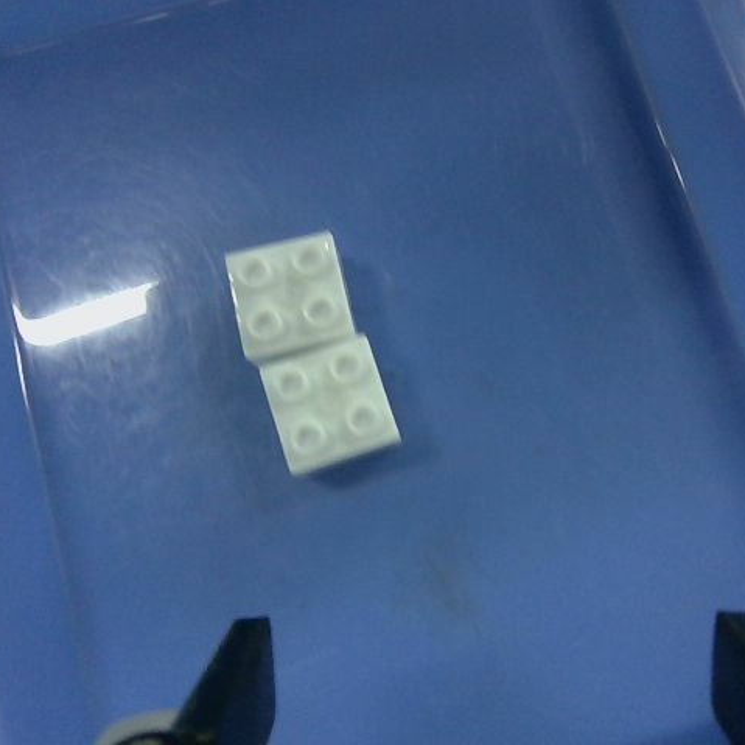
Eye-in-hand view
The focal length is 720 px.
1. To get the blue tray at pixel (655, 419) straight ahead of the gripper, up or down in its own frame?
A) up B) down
A
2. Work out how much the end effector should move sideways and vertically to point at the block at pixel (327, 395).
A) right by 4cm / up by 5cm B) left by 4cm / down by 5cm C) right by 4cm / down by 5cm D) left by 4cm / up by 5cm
D
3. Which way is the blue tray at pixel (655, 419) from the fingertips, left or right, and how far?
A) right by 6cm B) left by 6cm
A
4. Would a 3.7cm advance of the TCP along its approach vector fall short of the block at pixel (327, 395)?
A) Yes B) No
A
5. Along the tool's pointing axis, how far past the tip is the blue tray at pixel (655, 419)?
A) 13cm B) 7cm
B
